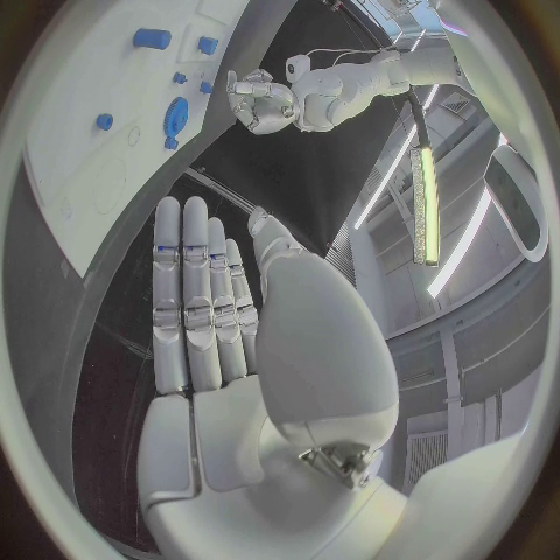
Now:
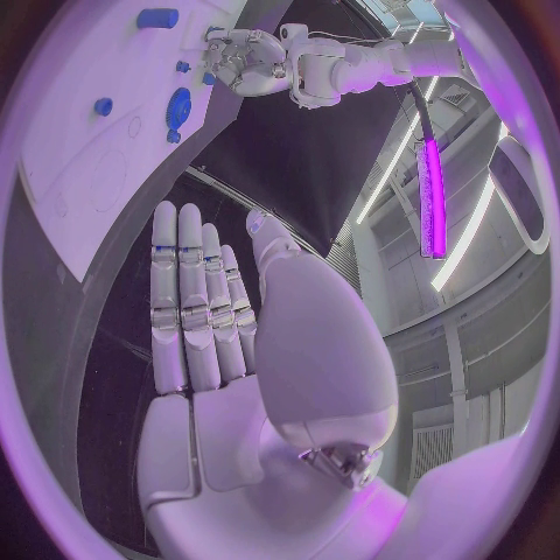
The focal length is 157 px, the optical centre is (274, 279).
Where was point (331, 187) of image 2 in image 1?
[329, 192]
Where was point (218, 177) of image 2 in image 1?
[217, 180]
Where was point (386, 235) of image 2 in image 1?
[384, 240]
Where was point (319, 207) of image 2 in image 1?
[316, 211]
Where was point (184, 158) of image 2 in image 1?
[182, 162]
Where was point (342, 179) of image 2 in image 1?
[339, 184]
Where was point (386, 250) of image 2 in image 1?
[384, 255]
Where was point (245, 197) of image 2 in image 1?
[243, 200]
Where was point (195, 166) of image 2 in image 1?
[194, 167]
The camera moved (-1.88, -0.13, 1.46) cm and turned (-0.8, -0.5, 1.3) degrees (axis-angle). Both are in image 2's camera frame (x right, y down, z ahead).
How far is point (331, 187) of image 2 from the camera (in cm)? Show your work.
Same point in image 1: (329, 192)
Lens distortion: too large to triangulate
Depth ≈ 114.2 cm
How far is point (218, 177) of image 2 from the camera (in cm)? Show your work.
Same point in image 1: (217, 180)
Lens distortion: too large to triangulate
Depth ≈ 94.8 cm
